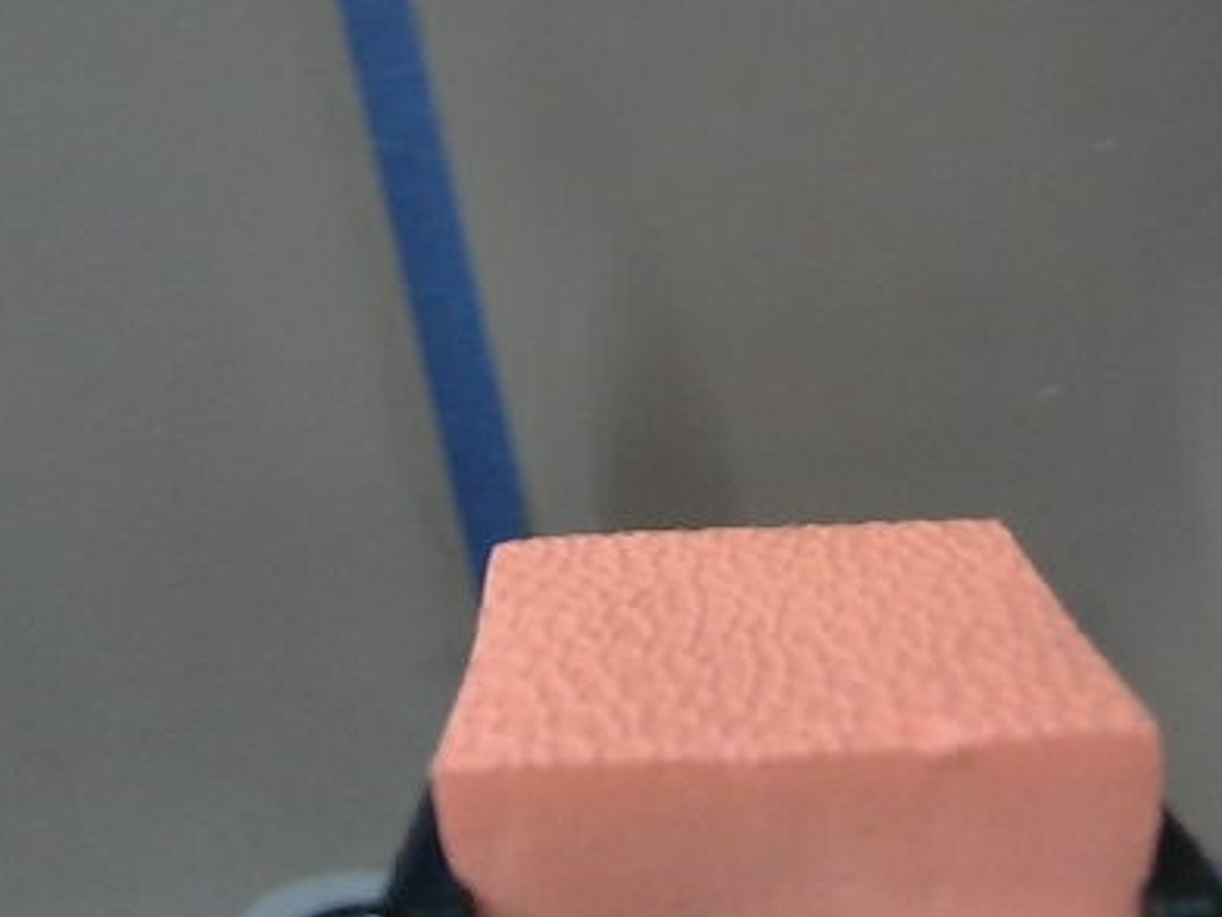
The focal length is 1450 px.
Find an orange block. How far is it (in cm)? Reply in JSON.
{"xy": [759, 765], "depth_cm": 11.7}
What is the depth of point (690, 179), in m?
0.200
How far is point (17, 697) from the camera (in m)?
0.208
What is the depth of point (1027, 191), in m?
0.198
